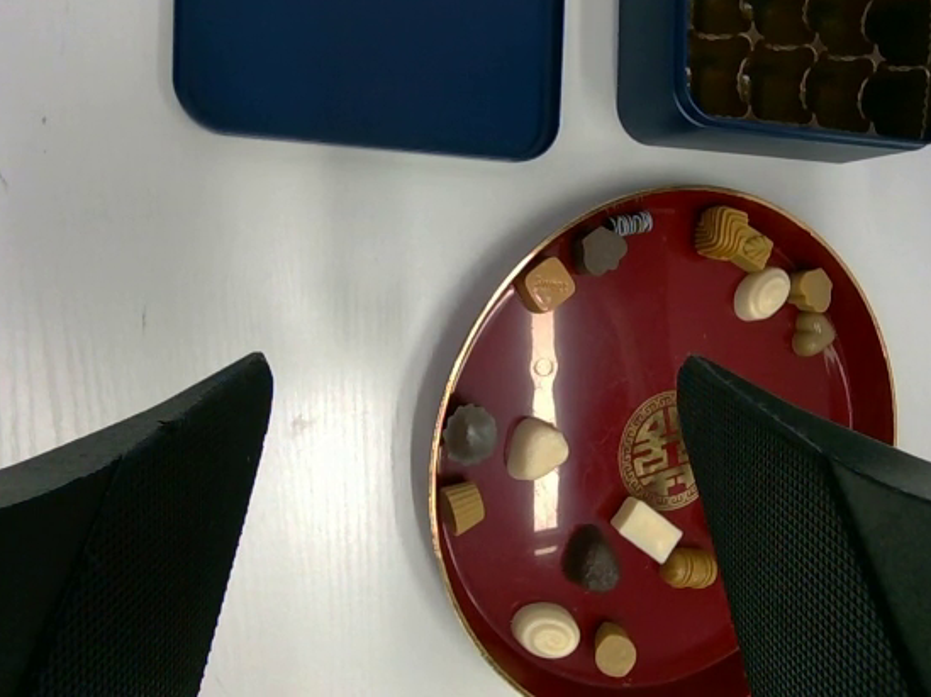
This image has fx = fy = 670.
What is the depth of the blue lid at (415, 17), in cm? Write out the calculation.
Physical span ~ 19.1 cm
Edge pixels: (175, 12), (559, 21)
Apparent span = sqrt((559 - 175)**2 + (21 - 12)**2) = 384 px
Distance from the camera = focal length * physical span / apparent span = 670 * 19.1 / 384 = 33.3 cm
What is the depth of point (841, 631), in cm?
8.4
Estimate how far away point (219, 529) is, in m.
0.12
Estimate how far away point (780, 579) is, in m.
0.10
